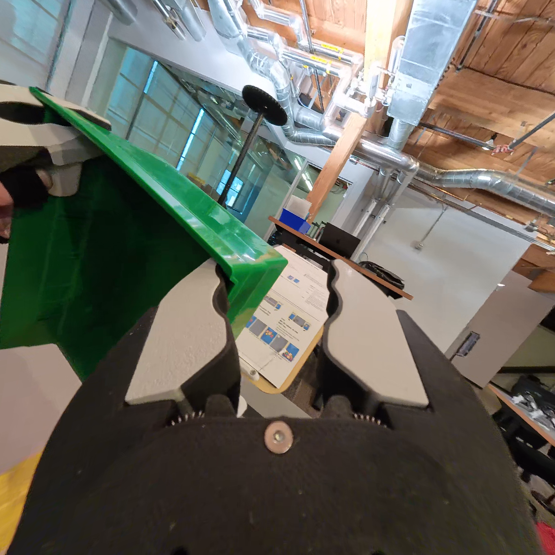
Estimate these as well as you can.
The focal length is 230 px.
larger camera distance point (272,166) or point (505,170): Point (272,166)
point (123,264) depth estimate: 27 cm
dist point (64,82) to point (388,213): 592 cm
point (395,99) distance from lens: 207 cm
depth of point (64,82): 379 cm
point (30,1) distance to camera: 320 cm
Euclidean distance point (395,99) to point (30,1): 509 cm
sensor-to-point (388,213) distance: 439 cm
